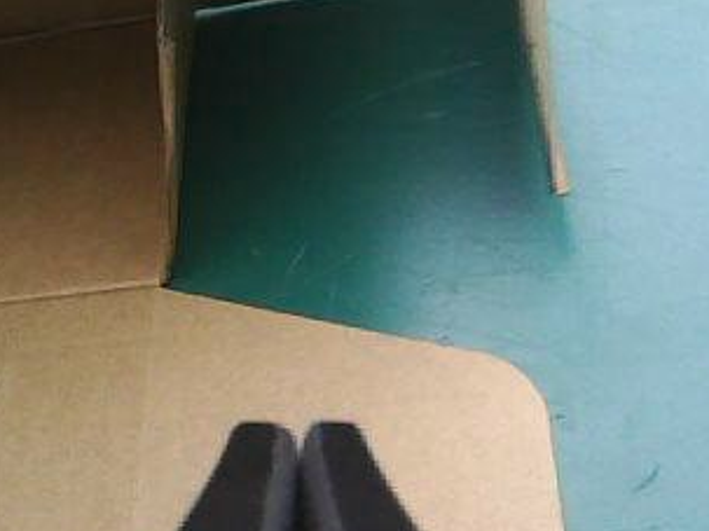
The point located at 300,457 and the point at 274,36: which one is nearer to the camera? the point located at 300,457
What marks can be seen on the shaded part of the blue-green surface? Thin, pale scratches
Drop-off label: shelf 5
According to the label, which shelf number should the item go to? Shelf 5
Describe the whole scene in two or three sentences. A brown cardboard box with open flaps sits on a blue-green surface, with part of that surface in shadow. Two dark gripper fingers reach in from the bottom edge, over a flat piece of the cardboard.
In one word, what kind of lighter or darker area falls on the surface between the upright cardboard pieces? Shadow
